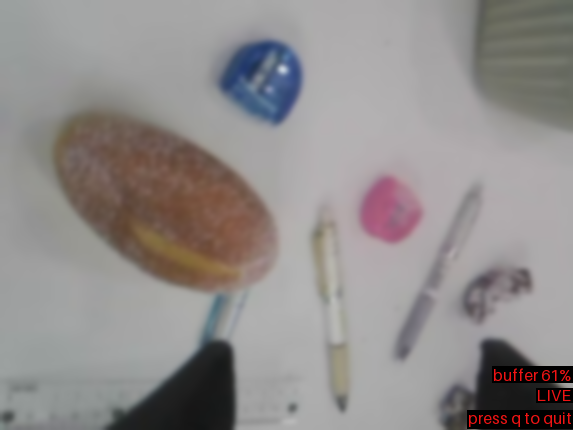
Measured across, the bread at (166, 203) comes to 6 cm.
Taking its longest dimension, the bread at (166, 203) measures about 11 cm.
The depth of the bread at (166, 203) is 22 cm.
